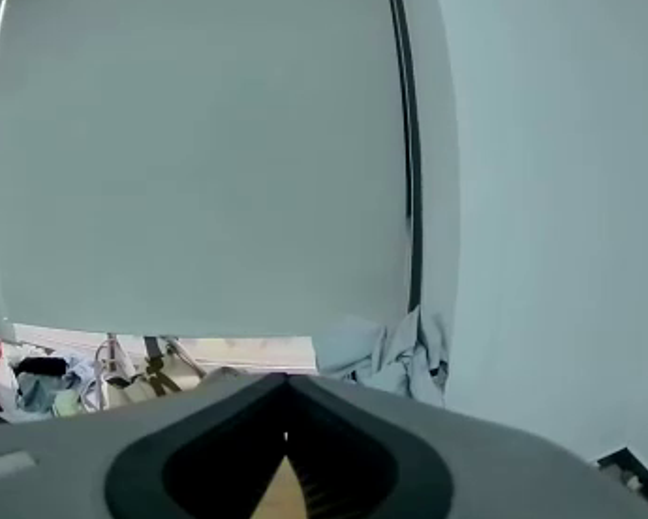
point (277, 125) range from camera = 74 centimeters
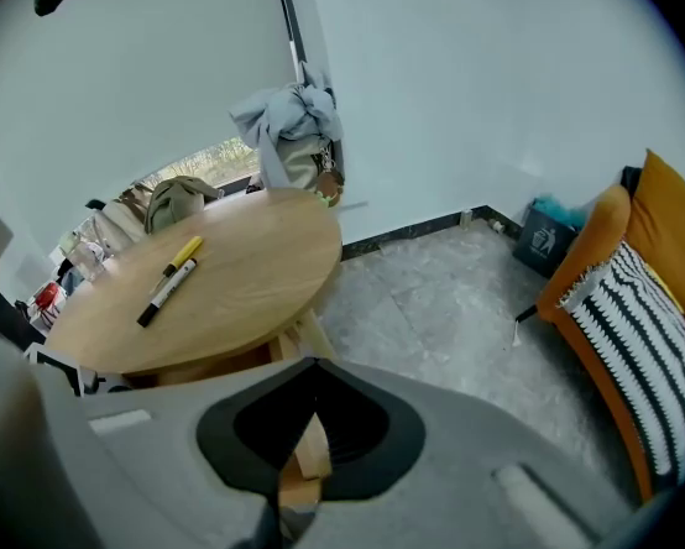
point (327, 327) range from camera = 66 centimeters
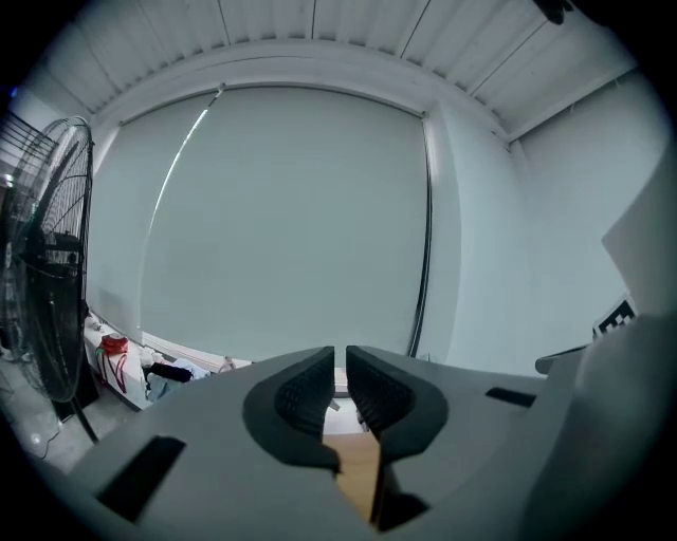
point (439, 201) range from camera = 84 centimeters
